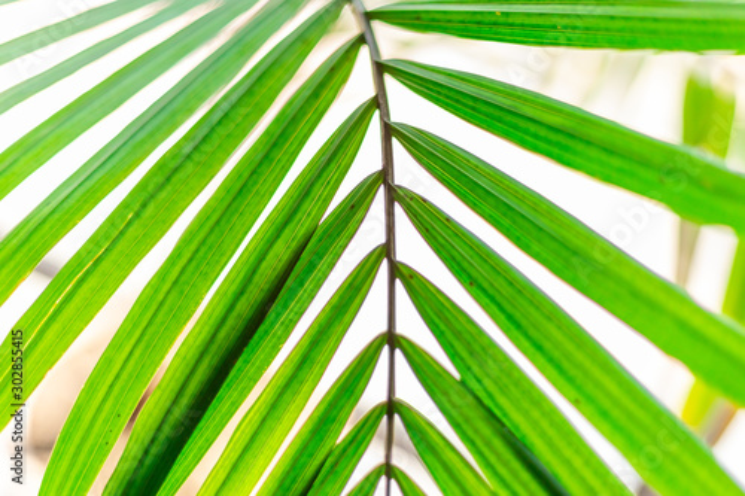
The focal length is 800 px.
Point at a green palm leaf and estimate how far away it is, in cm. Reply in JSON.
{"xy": [292, 389], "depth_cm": 41.2}
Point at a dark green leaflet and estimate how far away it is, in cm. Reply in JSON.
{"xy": [508, 392], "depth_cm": 36.2}
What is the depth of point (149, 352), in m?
0.384
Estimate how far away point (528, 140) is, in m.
0.355
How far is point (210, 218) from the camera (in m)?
0.379
